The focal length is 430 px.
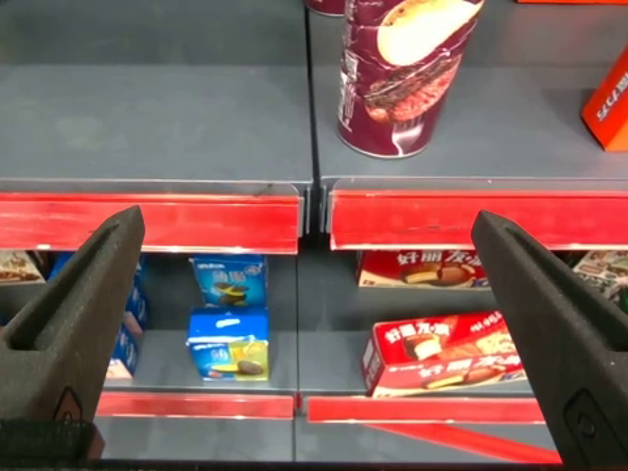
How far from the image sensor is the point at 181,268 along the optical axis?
0.618 metres

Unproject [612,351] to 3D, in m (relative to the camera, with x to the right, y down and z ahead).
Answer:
(0.057, 0.022, 0.086)

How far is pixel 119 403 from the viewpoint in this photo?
52.9 cm

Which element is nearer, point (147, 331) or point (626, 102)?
point (626, 102)

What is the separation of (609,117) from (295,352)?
411 millimetres

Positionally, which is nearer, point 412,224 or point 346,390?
point 412,224

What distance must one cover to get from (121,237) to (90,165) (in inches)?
8.49

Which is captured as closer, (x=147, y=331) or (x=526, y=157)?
(x=526, y=157)

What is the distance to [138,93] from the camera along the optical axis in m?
0.337

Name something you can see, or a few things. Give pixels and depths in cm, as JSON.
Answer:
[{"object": "purple can", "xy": [401, 66], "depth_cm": 24.7}]

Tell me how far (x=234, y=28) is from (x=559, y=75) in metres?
0.288

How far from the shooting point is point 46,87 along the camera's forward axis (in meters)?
0.332

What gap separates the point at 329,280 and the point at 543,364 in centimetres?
52.6

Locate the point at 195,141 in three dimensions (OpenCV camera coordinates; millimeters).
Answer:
(-87, -69, 309)

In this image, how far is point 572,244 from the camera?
11.66 inches

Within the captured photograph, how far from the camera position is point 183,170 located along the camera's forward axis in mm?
292

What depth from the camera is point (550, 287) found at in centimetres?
9.8

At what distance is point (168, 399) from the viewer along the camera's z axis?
1.722ft
